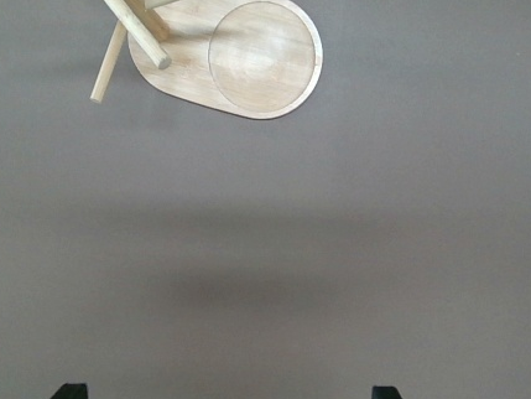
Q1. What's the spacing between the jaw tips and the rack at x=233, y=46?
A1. 440 mm

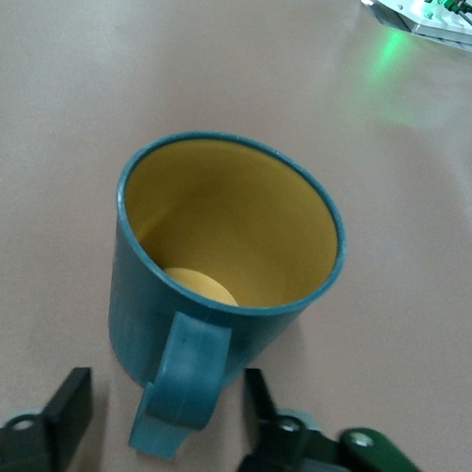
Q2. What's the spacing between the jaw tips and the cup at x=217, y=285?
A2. 66 mm

